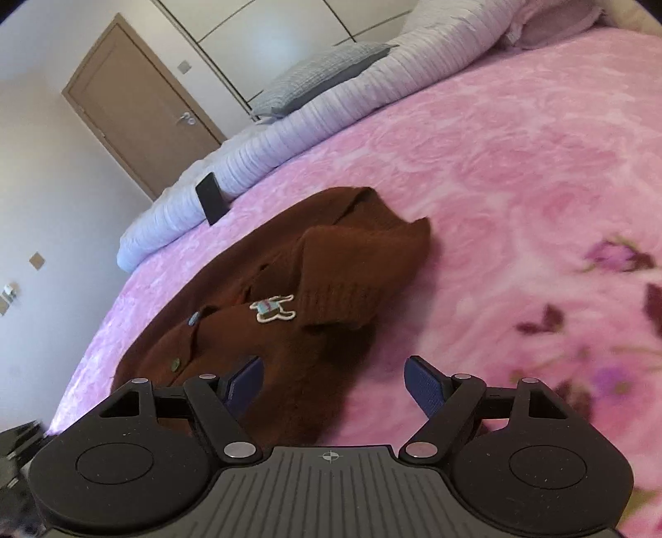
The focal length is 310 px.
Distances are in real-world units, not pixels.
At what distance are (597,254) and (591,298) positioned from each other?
4.3cm

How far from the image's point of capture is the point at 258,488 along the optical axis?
45mm

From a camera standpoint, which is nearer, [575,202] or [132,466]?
[132,466]

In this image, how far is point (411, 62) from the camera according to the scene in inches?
21.30

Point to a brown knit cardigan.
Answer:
(289,331)

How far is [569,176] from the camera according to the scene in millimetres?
228

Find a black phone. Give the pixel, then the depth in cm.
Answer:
(212, 198), 76.1 cm

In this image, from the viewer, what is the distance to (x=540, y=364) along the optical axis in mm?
152

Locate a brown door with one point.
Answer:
(137, 99)

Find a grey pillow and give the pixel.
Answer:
(318, 78)

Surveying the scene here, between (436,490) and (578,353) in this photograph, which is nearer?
(436,490)

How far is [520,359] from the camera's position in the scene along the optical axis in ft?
0.536

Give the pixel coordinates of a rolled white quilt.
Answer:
[331, 116]

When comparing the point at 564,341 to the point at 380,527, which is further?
the point at 564,341

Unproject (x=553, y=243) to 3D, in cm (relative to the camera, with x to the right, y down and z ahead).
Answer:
(17.6, -3.7, 20.0)

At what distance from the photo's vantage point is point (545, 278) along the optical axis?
0.612 ft

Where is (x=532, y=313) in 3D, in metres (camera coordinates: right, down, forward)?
(0.134, 0.017, 0.177)

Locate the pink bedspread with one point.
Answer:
[496,165]

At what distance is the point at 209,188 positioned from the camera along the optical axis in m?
0.769

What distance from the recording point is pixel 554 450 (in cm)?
4.8

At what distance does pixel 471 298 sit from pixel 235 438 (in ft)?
0.661

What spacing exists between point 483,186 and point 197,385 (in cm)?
32.8

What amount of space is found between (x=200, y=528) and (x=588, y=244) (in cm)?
27.1
